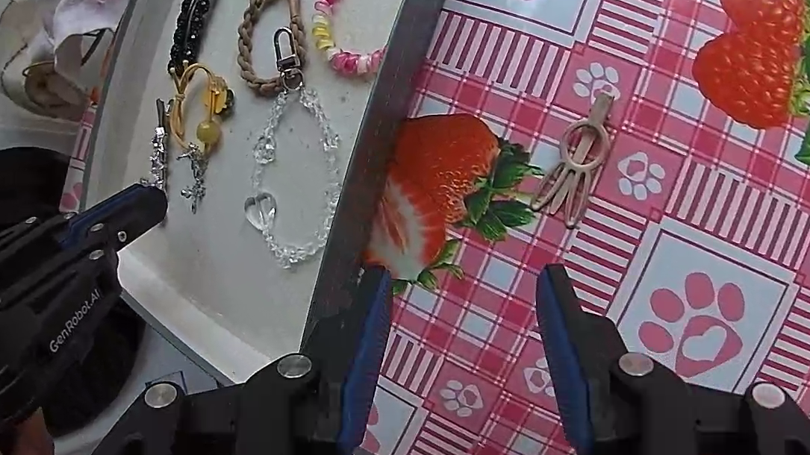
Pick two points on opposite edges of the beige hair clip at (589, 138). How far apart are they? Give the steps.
Physical size ≈ 5.4 cm
Endpoints: (554, 215), (609, 95)
Size in pixels = √((609 - 554)² + (215 - 95)²) = 132 px
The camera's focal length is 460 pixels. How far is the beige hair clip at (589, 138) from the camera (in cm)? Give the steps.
Depth = focal length × physical size / size in pixels = 460 × 5.4 / 132 = 18.8 cm
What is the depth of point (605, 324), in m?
0.094
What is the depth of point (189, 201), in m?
0.241
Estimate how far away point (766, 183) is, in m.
0.160
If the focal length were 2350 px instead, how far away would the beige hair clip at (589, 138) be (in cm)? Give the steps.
Depth = focal length × physical size / size in pixels = 2350 × 5.4 / 132 = 96.1 cm
